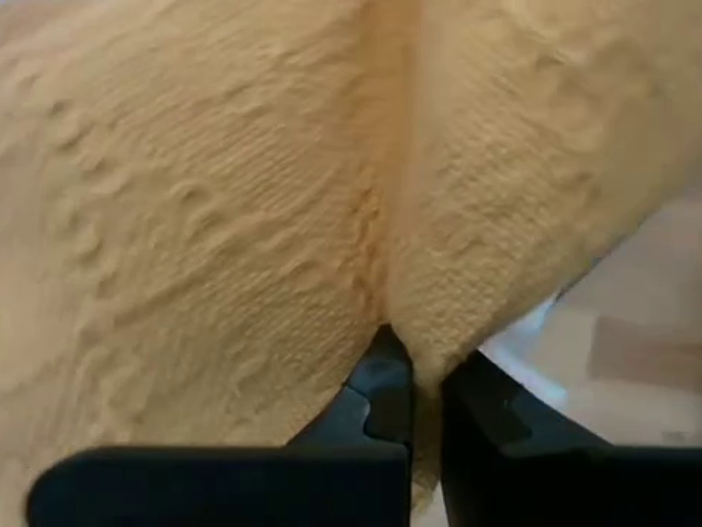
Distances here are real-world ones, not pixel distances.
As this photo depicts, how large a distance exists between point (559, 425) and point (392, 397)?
22 mm

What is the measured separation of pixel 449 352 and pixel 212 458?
55 millimetres

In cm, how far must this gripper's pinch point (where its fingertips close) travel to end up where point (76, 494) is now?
8.2

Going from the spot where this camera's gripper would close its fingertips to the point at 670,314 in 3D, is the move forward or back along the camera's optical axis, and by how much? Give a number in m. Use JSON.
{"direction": "forward", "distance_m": 0.148}

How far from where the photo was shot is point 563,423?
6.0cm

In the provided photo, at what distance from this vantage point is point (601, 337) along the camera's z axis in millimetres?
254

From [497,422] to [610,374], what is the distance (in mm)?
233

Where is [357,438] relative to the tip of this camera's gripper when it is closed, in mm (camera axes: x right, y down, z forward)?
(-17, 2, -51)

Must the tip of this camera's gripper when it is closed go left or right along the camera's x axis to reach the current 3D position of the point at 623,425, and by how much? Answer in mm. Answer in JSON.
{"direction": "right", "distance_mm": 135}

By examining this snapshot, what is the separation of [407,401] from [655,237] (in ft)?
0.83

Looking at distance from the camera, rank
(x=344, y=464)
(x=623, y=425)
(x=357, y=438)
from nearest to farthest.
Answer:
1. (x=344, y=464)
2. (x=357, y=438)
3. (x=623, y=425)

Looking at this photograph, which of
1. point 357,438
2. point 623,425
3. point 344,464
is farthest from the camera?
point 623,425

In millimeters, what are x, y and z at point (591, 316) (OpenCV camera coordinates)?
(133, 30, 253)

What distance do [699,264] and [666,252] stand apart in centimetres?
2.2

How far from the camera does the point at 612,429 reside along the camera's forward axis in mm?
253

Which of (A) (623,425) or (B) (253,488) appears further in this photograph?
(A) (623,425)

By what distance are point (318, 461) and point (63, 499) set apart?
1.9 cm

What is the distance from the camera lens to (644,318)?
256 millimetres

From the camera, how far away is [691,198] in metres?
0.25

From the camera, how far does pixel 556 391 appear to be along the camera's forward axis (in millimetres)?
249

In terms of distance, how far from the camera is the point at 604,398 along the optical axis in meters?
0.25

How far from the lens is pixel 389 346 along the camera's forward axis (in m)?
0.09

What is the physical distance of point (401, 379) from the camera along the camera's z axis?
0.07 metres

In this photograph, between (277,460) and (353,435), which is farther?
(353,435)

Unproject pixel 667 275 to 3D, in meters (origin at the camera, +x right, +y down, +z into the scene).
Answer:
(0.180, 0.007, 0.256)

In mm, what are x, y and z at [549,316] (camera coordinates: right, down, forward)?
(107, 29, 249)
